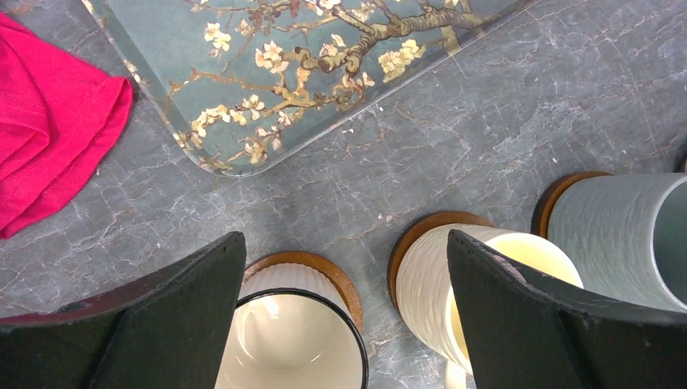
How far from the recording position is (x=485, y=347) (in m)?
0.11

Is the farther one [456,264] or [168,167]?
[168,167]

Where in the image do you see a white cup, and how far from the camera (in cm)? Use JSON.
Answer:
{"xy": [292, 341], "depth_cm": 26.4}

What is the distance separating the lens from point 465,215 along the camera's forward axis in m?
0.29

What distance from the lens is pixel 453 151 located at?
0.987ft

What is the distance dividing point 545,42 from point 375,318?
11.35 inches

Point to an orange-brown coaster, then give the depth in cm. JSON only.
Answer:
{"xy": [343, 276], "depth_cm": 27.6}

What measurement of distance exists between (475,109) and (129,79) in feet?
0.91

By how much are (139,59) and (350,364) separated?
260mm

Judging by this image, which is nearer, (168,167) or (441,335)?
(441,335)

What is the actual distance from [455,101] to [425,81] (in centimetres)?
3.1

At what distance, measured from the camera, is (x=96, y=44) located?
0.27 m

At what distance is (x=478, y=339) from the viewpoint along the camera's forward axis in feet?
0.37

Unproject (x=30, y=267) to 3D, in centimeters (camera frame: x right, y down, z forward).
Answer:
(-23.3, 5.2, 25.4)

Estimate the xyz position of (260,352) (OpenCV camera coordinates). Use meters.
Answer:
(-0.066, 0.117, 0.260)

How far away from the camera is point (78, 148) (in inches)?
10.03

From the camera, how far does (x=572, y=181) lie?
304 millimetres

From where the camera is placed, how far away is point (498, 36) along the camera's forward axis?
0.31m

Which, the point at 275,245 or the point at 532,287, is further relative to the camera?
the point at 275,245
